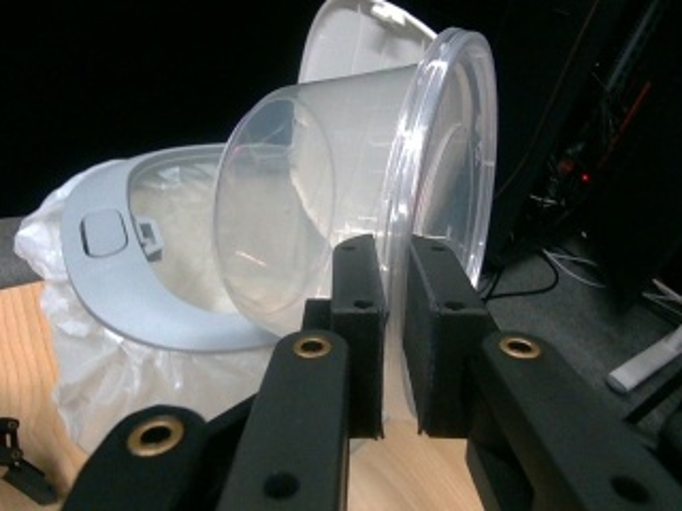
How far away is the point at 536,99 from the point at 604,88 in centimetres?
63.7

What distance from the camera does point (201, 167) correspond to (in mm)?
343

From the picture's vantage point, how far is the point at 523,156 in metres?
1.337

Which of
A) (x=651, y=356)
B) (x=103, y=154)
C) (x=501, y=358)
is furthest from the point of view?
(x=651, y=356)

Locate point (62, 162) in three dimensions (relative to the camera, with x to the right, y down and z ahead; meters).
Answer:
(-0.780, -0.260, 1.290)

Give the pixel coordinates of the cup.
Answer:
(318,203)

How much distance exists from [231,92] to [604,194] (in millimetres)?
1427

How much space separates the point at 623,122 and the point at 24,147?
1947 millimetres

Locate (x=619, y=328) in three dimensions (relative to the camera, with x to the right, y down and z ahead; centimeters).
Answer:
(98.5, 26.1, 162.6)

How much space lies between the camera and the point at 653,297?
1.767 metres

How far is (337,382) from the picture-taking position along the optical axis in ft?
0.208

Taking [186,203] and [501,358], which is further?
[186,203]

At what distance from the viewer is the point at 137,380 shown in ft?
0.710

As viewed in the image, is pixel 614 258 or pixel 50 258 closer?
pixel 50 258

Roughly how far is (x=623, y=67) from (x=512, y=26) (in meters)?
0.638

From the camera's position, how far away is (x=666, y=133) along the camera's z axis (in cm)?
145.8

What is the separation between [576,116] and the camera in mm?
1687

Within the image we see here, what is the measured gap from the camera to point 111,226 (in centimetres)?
25.1
